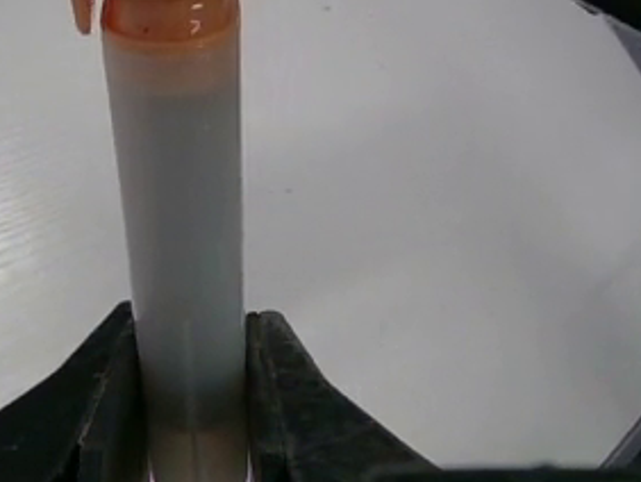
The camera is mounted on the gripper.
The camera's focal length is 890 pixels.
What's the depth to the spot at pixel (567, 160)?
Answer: 578 millimetres
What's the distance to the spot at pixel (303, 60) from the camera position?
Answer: 455 millimetres
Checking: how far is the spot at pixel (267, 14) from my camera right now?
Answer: 451 millimetres
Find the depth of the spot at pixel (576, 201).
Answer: 562 millimetres
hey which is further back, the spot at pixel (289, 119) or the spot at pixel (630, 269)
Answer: The spot at pixel (630, 269)
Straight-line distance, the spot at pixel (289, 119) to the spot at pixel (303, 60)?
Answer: 42 millimetres
